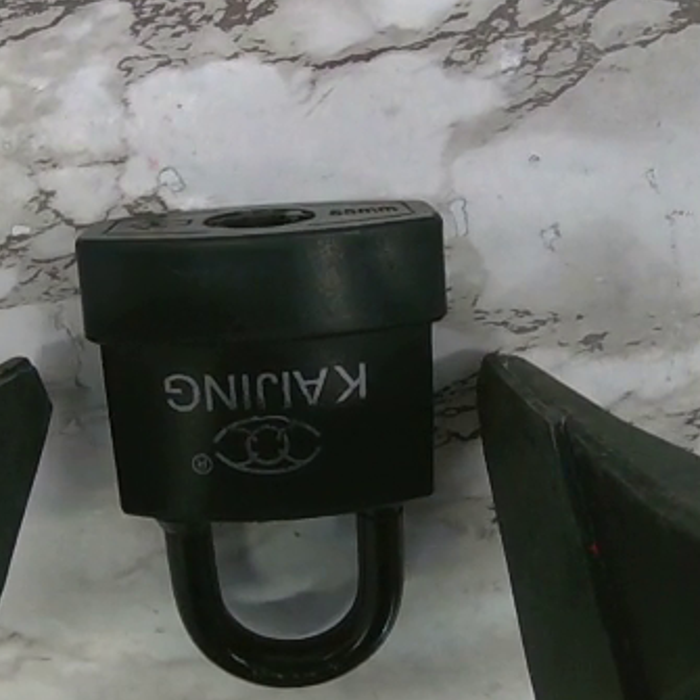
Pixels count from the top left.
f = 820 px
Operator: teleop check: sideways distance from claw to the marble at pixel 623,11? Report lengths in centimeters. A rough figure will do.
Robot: 6 centimeters to the right
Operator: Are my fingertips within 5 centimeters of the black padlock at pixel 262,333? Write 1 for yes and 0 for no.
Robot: 1
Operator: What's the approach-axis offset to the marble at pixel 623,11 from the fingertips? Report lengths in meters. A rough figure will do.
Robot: 0.04 meters
